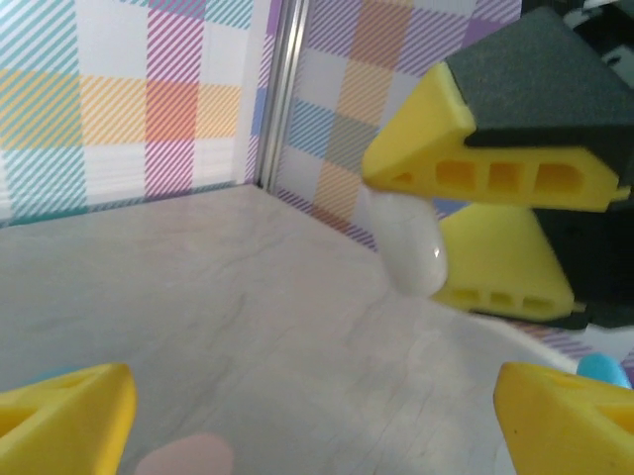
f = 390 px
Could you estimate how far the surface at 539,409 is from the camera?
8.0cm.

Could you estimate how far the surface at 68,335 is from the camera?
32.7cm.

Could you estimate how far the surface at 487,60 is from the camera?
10.5cm.

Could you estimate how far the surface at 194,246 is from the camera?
49.6cm.

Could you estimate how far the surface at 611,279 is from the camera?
12.2cm.

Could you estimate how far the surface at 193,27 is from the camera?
55.4cm.

